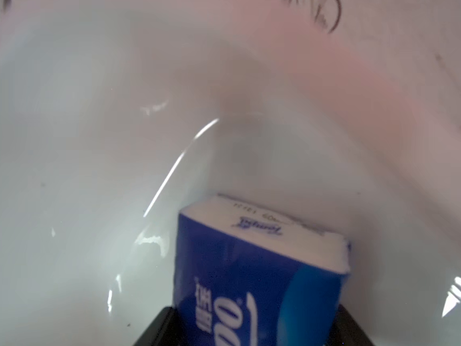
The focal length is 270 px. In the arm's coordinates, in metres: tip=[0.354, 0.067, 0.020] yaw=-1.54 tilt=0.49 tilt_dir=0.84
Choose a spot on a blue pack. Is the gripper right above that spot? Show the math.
Blue pack: pixel (248, 265)
Spot straight below the gripper: (252, 321)
Gap right in the image: about 0.004 m
Gap up in the image: about 0.028 m
Image right, in the arm's axes = (cos(yaw), sin(yaw)) = (cos(-1.54), sin(-1.54)) = (0.031, -1.000)
Image up, in the arm's axes = (-sin(yaw), cos(yaw)) = (1.000, 0.031)
Move = gap right * image right + gap up * image up = 0.004 * (0.031, -1.000) + 0.028 * (1.000, 0.031) = (0.028, -0.003) m
Target = tip + move = (0.354, 0.067) + (0.028, -0.003) = (0.382, 0.064) m
Distance to move = sqrt(0.028^2 + (-0.003)^2) = 0.028 m
Lined up (within 0.02 m)? 0.028 >= 0.02, so no
